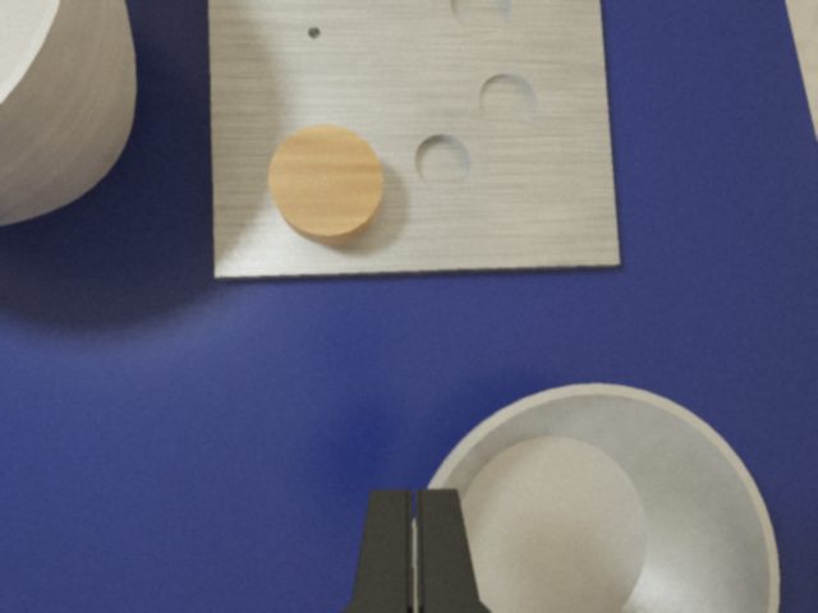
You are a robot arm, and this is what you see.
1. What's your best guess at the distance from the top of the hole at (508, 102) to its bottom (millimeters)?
3
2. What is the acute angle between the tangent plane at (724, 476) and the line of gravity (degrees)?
18
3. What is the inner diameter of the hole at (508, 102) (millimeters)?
27
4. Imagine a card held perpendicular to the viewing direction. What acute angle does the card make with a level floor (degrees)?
8
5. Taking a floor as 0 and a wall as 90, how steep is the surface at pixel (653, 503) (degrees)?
50
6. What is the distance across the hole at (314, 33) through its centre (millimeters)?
5
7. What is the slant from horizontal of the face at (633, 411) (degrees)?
65
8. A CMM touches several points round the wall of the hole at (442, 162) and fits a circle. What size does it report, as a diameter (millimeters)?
25
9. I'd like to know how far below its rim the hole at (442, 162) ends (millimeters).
6
